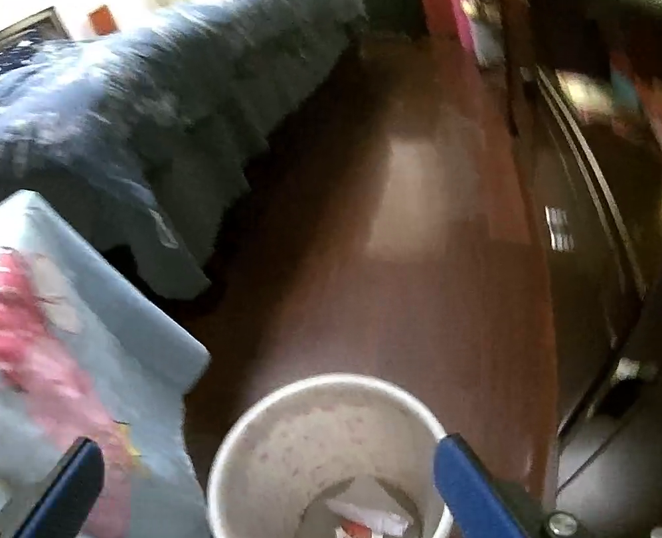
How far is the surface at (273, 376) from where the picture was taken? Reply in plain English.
The surface at (273, 376) is at a depth of 69.2 cm.
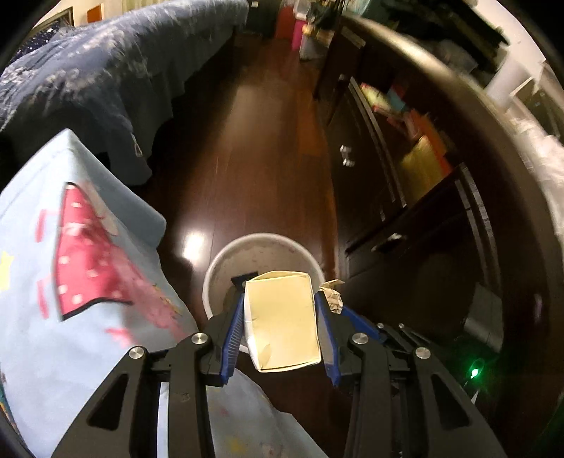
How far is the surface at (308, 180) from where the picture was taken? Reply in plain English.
The surface at (308, 180) is at a depth of 79.2 cm.
